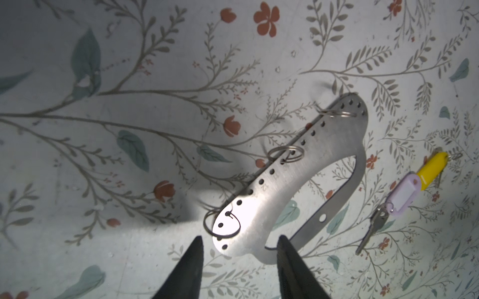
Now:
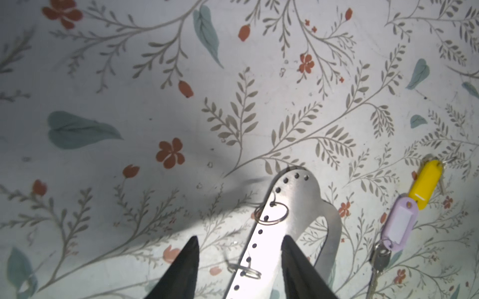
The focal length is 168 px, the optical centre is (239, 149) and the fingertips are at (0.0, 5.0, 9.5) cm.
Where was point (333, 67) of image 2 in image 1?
[412, 23]
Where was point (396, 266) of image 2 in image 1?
[385, 233]
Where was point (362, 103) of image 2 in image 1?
[417, 72]
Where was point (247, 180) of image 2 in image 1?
[316, 89]
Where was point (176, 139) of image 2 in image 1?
[276, 8]
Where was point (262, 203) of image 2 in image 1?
[318, 118]
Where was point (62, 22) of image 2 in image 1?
out of view
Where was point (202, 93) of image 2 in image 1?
out of view
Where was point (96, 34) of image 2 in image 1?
out of view
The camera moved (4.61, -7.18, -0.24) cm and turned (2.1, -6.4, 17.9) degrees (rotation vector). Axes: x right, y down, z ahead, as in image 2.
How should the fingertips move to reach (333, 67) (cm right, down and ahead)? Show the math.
In image 1: (412, 23)
Lens distortion: small
With the camera's turn undone = (412, 23) rotated by (-2.1, 6.4, -17.9) degrees = (395, -35)
Disparity in y = -35 − 67 = -102 px
Pixels from centre = -35 − 149 = -184 px
Depth = (focal length × move down − pixels from centre × move ahead) / disparity = (168 × (-7.18) − (-184) × (-0.24)) / (-102) = (-1206.24 − 44.16) / (-102) = -1250.4 / (-102) = 12.3 cm
Right of the camera ≈ 6.9 cm
Down from the camera ≈ -5.6 cm
Offset = (right, down, depth) − fingertips = (6.9, -5.6, 12.3) − (0.0, 5.0, 9.5) = (6.9, -10.6, 2.8) cm
Between the fingers? no
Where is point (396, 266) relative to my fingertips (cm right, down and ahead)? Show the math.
In image 1: (385, 233)
Lens distortion: small
With the camera's turn undone = (385, 233) rotated by (-2.1, 6.4, -17.9) degrees = (448, 192)
Disparity in y = 192 − 266 = -74 px
Pixels from centre = 192 − 149 = 43 px
Depth = (focal length × move down − pixels from centre × move ahead) / disparity = (168 × (-7.18) − 43 × (-0.24)) / (-74) = (-1206.24 − (-10.32)) / (-74) = -1195.92 / (-74) = 16.2 cm
Right of the camera ≈ 15.2 cm
Down from the camera ≈ 10.6 cm
Offset = (right, down, depth) − fingertips = (15.2, 10.6, 16.2) − (0.0, 5.0, 9.5) = (15.2, 5.6, 6.7) cm
Between the fingers? no
